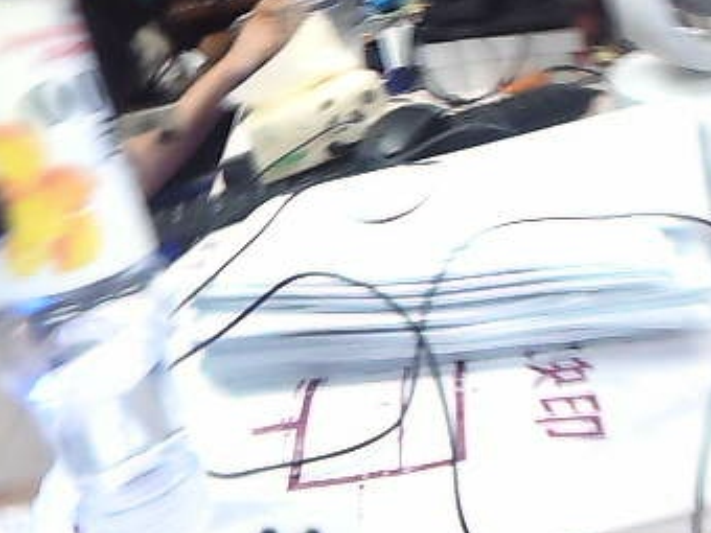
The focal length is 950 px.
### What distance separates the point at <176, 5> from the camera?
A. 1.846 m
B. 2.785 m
B

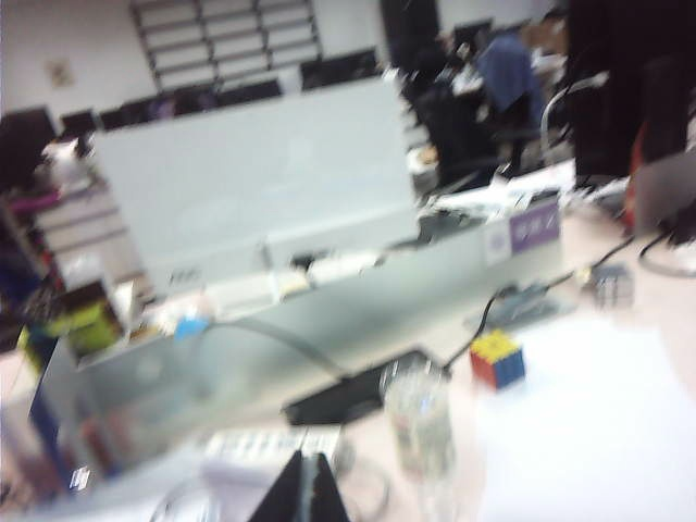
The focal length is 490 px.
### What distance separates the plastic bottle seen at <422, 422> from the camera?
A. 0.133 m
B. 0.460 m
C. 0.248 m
B

